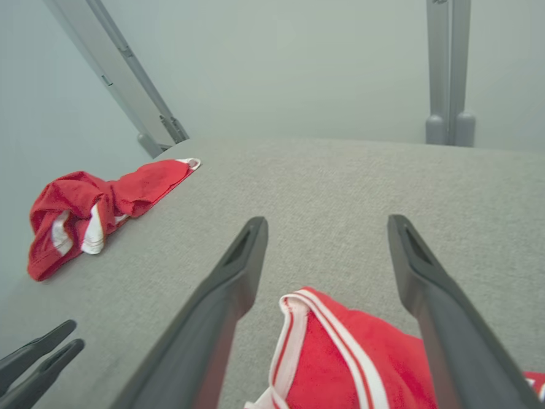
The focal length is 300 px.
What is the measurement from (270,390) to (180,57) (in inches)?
39.70

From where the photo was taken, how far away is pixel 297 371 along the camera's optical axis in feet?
0.720

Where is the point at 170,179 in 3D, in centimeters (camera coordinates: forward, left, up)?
(55.6, 17.7, 4.3)

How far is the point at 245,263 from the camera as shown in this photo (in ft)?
0.279

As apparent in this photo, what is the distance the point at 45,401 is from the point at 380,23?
2.569ft

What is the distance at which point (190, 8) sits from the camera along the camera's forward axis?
0.820 m

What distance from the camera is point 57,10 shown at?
934 mm

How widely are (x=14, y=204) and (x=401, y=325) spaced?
3.695 ft

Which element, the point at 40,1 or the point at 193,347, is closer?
the point at 193,347

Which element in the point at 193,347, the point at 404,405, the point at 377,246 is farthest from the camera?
the point at 377,246

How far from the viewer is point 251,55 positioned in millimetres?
822

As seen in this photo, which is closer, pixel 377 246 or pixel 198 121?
pixel 377 246

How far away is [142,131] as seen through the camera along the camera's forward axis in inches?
47.53

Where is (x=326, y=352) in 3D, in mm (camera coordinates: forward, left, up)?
(219, -39, -109)

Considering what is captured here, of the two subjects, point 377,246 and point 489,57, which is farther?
point 489,57

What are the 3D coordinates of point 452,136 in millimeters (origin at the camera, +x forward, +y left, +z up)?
(669, -428, 164)

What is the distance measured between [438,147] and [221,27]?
67.4 centimetres

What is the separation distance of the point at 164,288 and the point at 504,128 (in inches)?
28.09

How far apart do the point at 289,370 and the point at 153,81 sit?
1.185m

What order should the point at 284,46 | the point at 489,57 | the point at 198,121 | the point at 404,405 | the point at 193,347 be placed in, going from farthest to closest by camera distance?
1. the point at 198,121
2. the point at 284,46
3. the point at 489,57
4. the point at 404,405
5. the point at 193,347

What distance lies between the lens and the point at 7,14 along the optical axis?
853 mm

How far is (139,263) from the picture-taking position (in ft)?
1.418

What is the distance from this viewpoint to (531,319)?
20.1 centimetres
